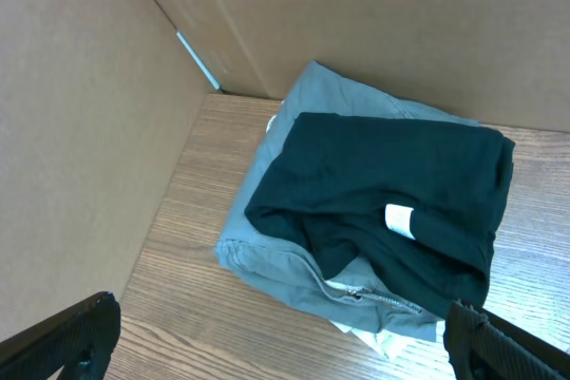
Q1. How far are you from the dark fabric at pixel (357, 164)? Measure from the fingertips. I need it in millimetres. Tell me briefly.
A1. roughly 277 millimeters

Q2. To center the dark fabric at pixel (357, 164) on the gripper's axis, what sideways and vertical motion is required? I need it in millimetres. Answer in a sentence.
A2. The alignment correction needed for the dark fabric at pixel (357, 164) in the gripper's frame is 75 millimeters to the right and 59 millimeters down.

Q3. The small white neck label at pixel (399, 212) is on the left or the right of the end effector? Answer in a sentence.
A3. I'd say right.

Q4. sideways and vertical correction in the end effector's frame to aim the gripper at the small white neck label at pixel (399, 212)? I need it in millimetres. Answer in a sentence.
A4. The gripper should go 110 millimeters to the right and 90 millimeters down.

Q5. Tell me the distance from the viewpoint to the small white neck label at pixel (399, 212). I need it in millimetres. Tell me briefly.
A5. 327 millimeters, roughly.

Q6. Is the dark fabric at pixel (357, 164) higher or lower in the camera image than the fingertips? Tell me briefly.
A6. The dark fabric at pixel (357, 164) is higher in the camera image.

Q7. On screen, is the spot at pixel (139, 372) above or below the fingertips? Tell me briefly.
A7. The spot at pixel (139, 372) appears below the fingertips in the camera image.

